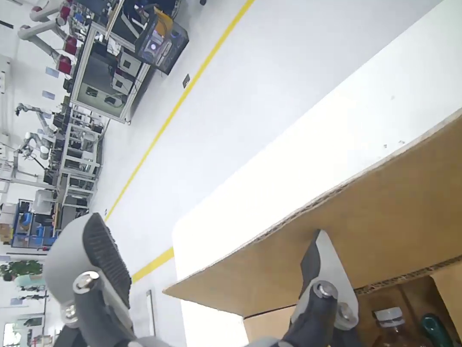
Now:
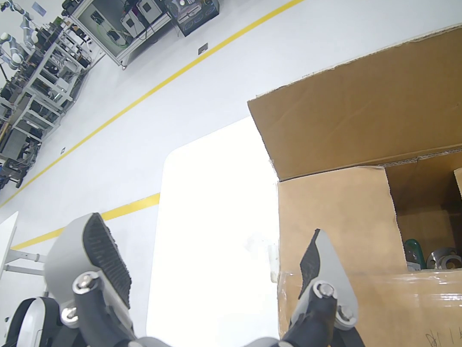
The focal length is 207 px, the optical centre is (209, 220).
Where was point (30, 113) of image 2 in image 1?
[71, 189]
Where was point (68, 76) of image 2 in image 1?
[90, 146]
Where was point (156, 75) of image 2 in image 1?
[155, 121]
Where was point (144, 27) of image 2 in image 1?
[131, 82]
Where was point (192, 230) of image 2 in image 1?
[209, 308]
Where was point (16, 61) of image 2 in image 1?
[45, 152]
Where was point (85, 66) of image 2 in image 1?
[100, 132]
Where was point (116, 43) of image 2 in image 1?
[114, 106]
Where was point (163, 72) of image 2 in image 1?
[160, 115]
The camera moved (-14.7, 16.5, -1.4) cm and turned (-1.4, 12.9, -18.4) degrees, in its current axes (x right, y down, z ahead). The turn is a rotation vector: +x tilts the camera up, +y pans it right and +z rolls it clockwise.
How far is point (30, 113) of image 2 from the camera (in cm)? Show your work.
Match in image 1: (71, 189)
Lens distortion: too large to triangulate
Estimated depth ≈ 375.7 cm
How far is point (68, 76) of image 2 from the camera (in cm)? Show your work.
Match in image 1: (90, 146)
Lens distortion: too large to triangulate
Estimated depth ≈ 387.9 cm
